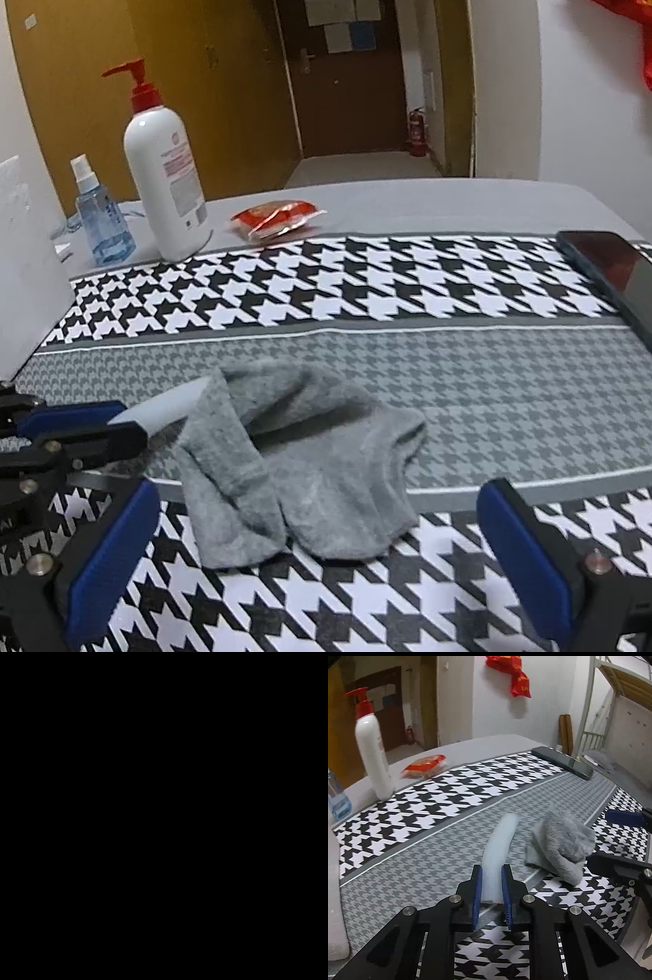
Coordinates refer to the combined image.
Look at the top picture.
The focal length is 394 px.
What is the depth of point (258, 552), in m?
0.134
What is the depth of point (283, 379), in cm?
15.4
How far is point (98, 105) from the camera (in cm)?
104.5
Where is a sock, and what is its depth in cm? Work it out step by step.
Location: (304, 445)
Edges: (291, 357), (307, 551)
Span in pixels = √((307 - 291)² + (551 - 357)²) = 195 px
True span ≈ 7.6 cm
Distance = focal length × true span / span in pixels = 394 × 7.6 / 195 = 15.4 cm
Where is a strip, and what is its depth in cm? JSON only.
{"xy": [170, 410], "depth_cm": 18.1}
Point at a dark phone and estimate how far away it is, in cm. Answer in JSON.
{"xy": [644, 304], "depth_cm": 19.5}
